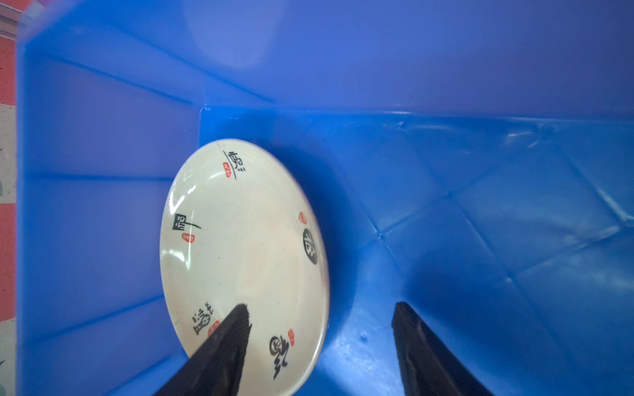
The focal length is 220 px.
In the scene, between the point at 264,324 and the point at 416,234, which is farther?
the point at 264,324

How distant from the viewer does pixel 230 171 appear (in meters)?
0.154

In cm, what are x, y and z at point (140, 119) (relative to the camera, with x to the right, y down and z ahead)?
(-12.6, -4.6, 15.5)

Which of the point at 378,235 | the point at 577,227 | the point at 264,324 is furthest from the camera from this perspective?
the point at 264,324

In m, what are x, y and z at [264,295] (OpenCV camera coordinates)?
(-0.036, 0.065, 0.144)

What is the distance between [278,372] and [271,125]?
0.461 feet

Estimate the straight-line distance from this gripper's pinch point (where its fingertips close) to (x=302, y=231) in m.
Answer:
0.042

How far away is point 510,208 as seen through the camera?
0.084 m

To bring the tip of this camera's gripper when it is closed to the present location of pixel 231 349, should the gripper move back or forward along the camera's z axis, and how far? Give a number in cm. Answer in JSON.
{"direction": "back", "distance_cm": 1.7}

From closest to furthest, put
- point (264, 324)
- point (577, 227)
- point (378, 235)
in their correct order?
point (577, 227)
point (378, 235)
point (264, 324)

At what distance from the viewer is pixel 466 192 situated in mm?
91

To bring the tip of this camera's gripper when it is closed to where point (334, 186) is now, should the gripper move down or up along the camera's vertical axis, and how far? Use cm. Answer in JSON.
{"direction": "up", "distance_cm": 5.2}

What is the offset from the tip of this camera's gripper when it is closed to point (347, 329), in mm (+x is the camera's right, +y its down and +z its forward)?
(16, 21, 26)

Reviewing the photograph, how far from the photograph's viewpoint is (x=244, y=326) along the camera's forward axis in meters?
0.091

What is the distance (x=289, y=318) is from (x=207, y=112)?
15.8 cm

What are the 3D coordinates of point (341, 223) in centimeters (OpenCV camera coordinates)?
(1.2, 1.7, 12.2)

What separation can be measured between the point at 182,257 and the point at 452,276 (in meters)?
0.188

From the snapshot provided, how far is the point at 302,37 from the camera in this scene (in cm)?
5.8

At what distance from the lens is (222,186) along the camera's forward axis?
16.1 cm

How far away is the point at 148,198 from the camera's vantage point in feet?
0.553

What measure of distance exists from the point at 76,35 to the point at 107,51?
0.011 meters

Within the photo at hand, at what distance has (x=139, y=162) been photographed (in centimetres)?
16.0

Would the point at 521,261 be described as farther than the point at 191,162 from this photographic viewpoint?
No

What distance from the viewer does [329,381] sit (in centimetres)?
12.8

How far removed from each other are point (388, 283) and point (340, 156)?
65 mm

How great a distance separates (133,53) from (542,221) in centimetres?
17.3

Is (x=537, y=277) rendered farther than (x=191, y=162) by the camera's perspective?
No
